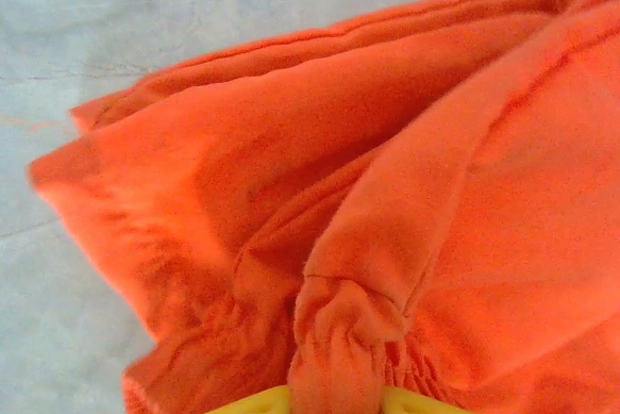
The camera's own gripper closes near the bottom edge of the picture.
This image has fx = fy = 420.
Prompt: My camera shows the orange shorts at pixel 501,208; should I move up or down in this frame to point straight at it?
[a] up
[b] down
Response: [a]

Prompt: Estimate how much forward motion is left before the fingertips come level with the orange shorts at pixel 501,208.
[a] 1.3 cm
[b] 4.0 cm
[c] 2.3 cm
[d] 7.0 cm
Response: [d]

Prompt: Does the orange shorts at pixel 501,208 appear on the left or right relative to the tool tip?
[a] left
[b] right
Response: [b]

